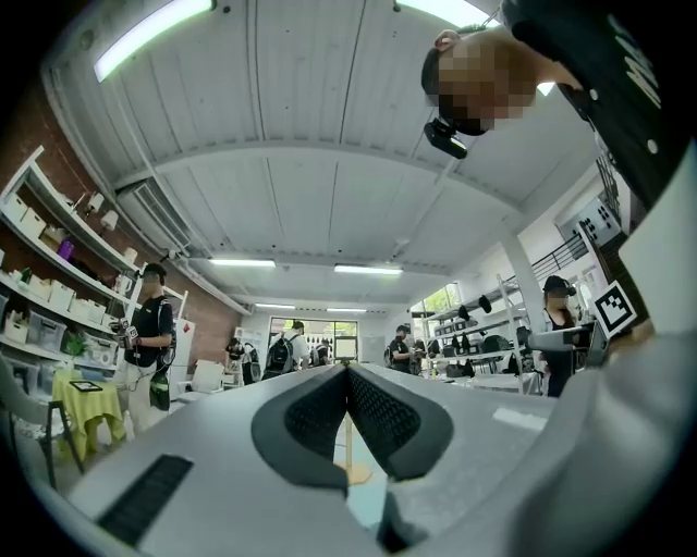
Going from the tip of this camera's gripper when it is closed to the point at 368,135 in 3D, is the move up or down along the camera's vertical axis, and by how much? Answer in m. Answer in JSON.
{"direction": "up", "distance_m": 1.466}

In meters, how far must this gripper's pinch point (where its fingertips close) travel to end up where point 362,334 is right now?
6.453

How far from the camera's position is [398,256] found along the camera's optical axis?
315.6 cm

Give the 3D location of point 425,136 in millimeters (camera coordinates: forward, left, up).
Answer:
(1232, -770, 1431)

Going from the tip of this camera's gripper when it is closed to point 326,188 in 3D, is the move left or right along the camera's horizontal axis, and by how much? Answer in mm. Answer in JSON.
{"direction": "left", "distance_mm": 273}

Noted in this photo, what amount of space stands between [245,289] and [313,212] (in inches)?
144.70

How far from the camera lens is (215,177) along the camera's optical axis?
1536 mm

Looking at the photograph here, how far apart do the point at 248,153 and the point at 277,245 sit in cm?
178.0

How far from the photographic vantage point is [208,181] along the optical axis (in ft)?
5.089

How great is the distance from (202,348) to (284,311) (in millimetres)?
3178

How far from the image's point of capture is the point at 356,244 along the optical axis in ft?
9.312

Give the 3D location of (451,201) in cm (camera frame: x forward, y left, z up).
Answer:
(191.9, -142.7, 108.0)

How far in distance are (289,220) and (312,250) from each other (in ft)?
2.687

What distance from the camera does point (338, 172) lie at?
1662 millimetres

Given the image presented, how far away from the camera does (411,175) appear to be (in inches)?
65.09

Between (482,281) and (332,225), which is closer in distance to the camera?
(332,225)

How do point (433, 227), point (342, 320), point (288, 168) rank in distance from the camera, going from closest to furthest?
point (288, 168)
point (433, 227)
point (342, 320)

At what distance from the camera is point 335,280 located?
4.115m

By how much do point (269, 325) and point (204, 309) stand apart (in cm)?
257.2

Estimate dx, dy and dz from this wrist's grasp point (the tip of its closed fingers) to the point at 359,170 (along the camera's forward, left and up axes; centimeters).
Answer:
(152.7, -12.8, 128.6)

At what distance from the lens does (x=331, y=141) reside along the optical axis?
4.423 ft

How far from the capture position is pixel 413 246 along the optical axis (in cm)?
286.9

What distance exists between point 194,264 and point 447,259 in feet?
19.885

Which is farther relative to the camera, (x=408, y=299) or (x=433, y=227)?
(x=408, y=299)

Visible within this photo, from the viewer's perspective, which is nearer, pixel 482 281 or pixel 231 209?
pixel 231 209

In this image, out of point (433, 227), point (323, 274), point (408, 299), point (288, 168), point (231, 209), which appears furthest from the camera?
point (408, 299)

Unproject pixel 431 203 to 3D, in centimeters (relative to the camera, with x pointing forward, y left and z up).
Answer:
(196.0, -113.3, 102.8)
